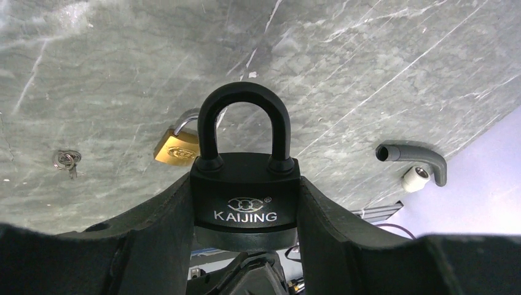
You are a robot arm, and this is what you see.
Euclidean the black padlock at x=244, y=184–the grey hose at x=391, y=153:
33.9 cm
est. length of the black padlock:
8.4 cm
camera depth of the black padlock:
12.1 cm
